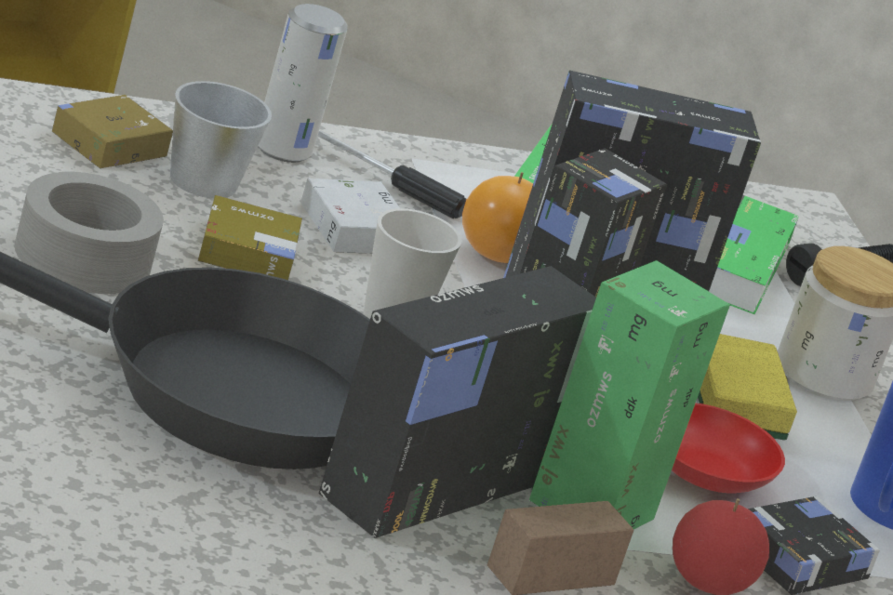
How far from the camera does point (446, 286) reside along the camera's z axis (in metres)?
2.713

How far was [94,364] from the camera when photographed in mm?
2446

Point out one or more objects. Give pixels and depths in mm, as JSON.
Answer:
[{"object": "box", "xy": [813, 546], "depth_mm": 2439}]

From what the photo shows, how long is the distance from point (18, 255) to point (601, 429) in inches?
19.91

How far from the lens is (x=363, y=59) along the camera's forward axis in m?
5.349

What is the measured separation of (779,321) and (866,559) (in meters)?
0.408

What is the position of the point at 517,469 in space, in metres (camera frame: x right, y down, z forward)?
(0.054, 0.130, 2.430)

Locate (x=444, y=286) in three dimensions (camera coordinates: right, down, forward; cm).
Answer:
(-0.2, -0.9, 271.2)

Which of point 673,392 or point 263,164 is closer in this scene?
point 673,392

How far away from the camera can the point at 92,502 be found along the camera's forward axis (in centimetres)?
228.0

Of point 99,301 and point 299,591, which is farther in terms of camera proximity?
point 99,301

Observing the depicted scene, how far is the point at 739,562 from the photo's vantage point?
7.742 feet

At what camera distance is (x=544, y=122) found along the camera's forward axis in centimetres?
528.0

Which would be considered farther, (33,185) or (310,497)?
(33,185)

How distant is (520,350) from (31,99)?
661 mm

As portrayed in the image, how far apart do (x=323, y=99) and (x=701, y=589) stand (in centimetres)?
65.5

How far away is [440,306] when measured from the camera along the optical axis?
2329 millimetres

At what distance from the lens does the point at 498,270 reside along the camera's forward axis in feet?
9.068
